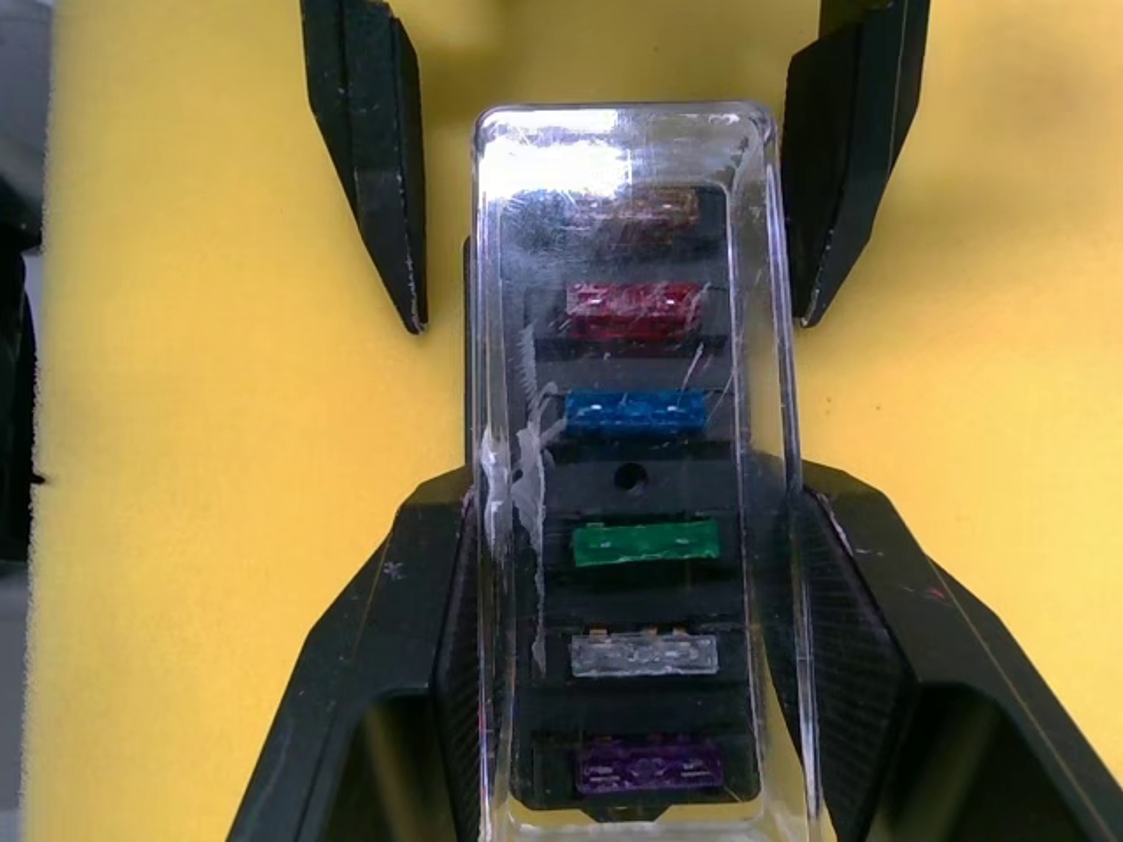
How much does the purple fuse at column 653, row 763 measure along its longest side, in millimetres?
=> approximately 18 mm
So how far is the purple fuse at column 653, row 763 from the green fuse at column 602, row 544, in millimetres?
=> approximately 30 mm
